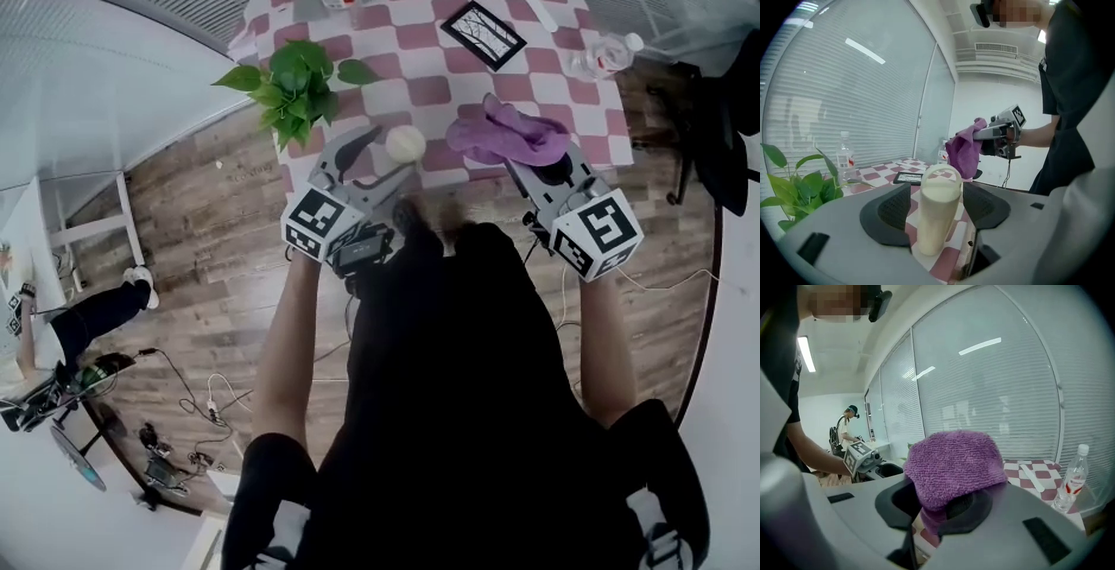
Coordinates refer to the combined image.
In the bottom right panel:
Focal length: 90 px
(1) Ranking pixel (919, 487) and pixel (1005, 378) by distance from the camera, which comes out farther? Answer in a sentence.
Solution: Between pixel (919, 487) and pixel (1005, 378), the object deeper in the scene is pixel (1005, 378).
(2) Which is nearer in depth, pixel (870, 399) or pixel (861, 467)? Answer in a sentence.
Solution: In the depth comparison of pixel (870, 399) and pixel (861, 467), the closer one is pixel (861, 467).
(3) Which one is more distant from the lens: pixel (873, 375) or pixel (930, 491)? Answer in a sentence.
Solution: Ranking pixel (873, 375) and pixel (930, 491) by depth, the farther comes out as pixel (873, 375).
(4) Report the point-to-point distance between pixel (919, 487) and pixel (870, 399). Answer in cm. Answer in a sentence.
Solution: In the real scene, pixel (919, 487) and pixel (870, 399) are separated by 286.5 cm, point to point.
